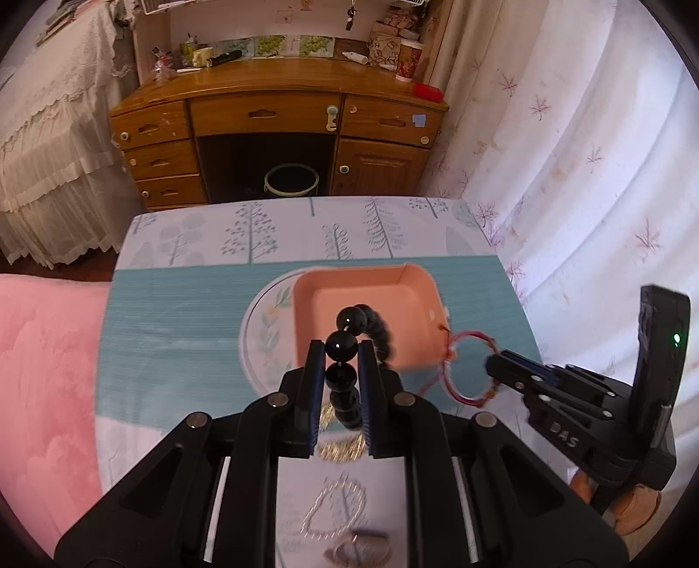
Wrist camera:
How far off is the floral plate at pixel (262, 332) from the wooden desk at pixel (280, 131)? Roughly 72.1 centimetres
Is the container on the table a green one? No, it's pinkish-orange.
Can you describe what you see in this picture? Two grippers hold beaded or ring-shaped bracelets over a table with a peach-coloured container and other jewellery on it, with a wooden desk behind and a white curtain on the right.
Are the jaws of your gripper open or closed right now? Nearly closed, gripping black beads.
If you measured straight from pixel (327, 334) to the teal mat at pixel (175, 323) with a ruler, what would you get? Roughly 20.6 centimetres
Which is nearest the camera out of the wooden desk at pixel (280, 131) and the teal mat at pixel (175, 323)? The teal mat
